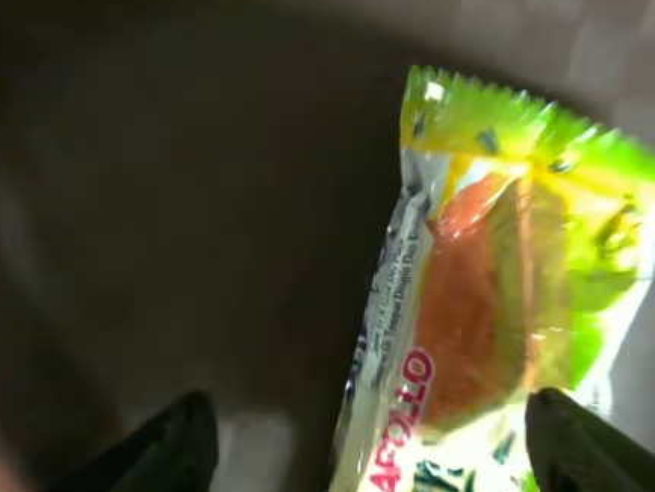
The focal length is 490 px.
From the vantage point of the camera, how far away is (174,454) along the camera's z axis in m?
0.082

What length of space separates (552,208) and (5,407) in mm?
120

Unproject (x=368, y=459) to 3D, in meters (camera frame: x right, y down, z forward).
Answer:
(0.008, 0.039, 0.089)

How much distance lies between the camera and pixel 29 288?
10.7cm

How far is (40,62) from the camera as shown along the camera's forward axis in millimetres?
102

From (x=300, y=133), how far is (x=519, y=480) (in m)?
0.079

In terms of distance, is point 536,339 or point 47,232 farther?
point 47,232

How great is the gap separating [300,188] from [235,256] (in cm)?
2.0

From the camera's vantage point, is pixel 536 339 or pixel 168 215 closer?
pixel 536 339

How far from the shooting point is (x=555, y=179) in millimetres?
84

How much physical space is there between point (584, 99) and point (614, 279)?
0.039m

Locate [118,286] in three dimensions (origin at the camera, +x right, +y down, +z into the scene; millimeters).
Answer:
(-44, 9, 107)

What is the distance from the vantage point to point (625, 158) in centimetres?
8.3

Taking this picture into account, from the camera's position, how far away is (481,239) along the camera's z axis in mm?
85

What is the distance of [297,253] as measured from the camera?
105 mm

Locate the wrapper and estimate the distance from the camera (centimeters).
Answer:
(499,285), 8.5 centimeters

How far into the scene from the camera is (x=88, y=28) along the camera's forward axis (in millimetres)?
100
